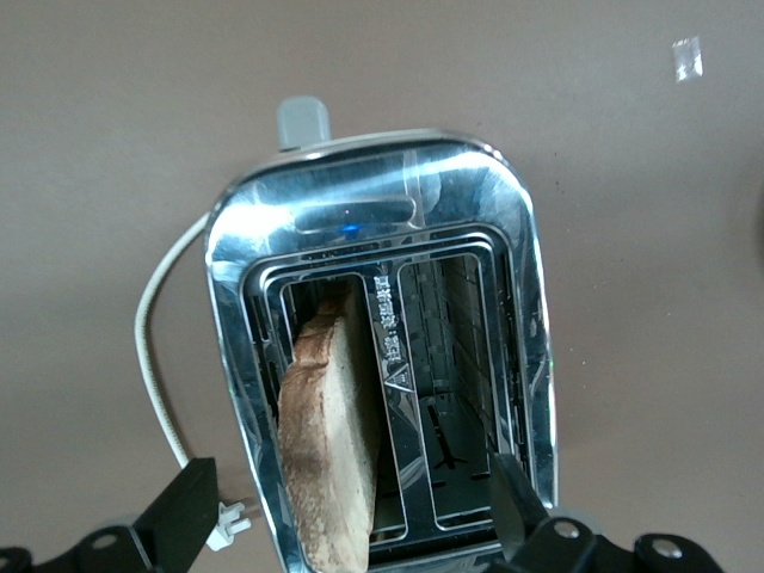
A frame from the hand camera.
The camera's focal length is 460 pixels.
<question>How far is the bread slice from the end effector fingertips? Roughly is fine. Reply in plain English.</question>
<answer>From the end effector fingertips to the bread slice it is 3 cm.</answer>
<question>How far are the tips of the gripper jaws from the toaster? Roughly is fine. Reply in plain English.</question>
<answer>The separation between the fingertips and the toaster measures 10 cm.</answer>
